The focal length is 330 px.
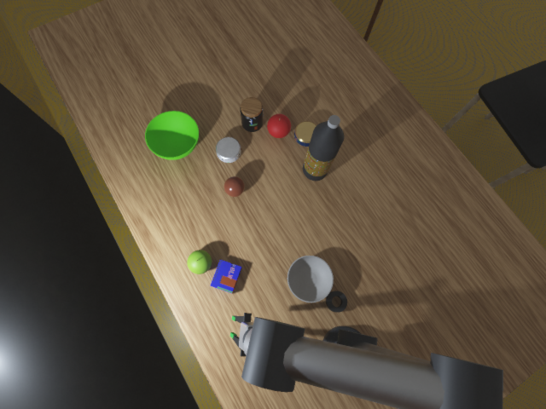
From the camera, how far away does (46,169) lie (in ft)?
4.38

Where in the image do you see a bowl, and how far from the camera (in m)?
(171, 135), 1.146 m

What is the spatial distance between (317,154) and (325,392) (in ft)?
2.22

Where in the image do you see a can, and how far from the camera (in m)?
(228, 149), 1.103 m

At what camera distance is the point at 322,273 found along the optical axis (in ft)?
3.32

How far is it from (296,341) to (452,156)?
92.6cm

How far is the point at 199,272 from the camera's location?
37.98 inches

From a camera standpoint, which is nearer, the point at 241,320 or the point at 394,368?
the point at 394,368

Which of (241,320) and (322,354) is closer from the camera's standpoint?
(322,354)

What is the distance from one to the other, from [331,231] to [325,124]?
365 mm

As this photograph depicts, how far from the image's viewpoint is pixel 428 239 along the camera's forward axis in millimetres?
1070

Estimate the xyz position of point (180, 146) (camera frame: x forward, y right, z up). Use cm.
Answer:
(113.4, -32.1, 19.9)

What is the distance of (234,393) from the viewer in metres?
0.92

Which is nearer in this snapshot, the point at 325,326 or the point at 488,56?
the point at 325,326

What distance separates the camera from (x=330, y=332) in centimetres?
94.3

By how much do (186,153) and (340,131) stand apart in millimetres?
496

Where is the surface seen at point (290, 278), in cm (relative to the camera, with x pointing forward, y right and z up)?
(99.3, 5.3, -22.4)

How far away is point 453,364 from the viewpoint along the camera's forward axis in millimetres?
492

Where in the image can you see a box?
(226, 276)

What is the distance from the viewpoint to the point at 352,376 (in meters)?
0.53
